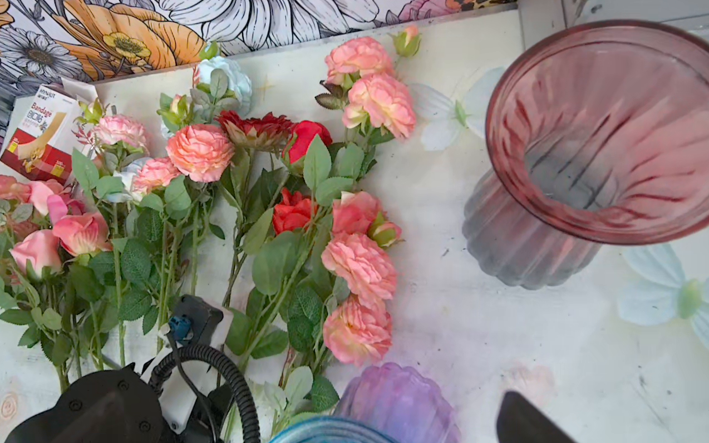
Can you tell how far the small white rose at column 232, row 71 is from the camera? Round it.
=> The depth is 0.44 metres.
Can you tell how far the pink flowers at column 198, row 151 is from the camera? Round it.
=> The depth is 0.39 metres.
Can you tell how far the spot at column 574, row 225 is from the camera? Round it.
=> The depth is 0.17 metres.
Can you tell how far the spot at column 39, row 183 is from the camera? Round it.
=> The depth is 0.48 metres.
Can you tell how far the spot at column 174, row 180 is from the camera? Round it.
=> The depth is 0.41 metres.
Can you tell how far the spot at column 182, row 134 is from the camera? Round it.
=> The depth is 0.39 metres.
